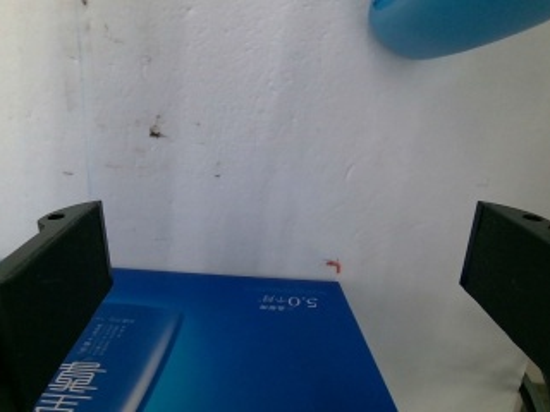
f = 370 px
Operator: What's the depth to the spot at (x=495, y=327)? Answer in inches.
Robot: Estimated at 10.4 in.
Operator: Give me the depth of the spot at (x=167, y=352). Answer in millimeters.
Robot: 158 mm from the camera.
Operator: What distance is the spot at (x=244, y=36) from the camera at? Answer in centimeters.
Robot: About 20.0 cm from the camera.
